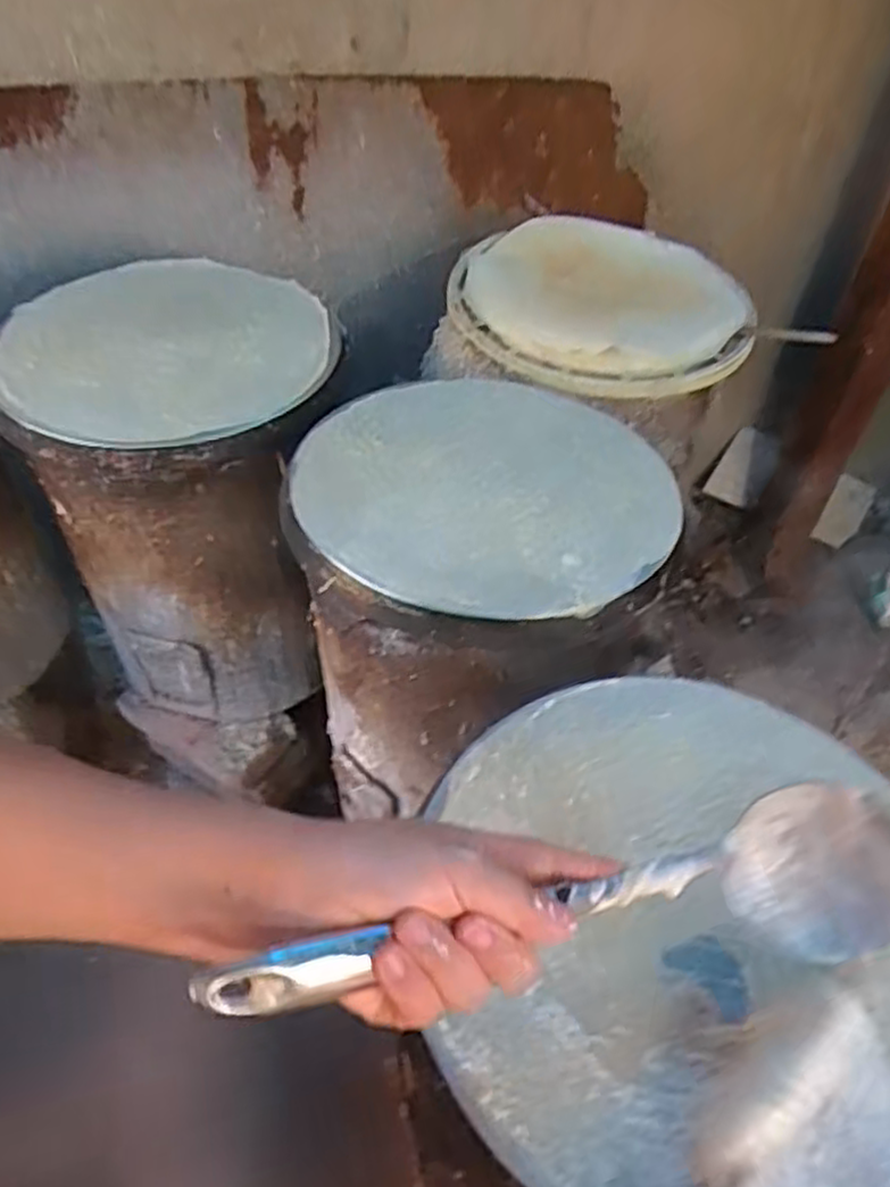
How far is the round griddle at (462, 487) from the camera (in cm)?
77.7
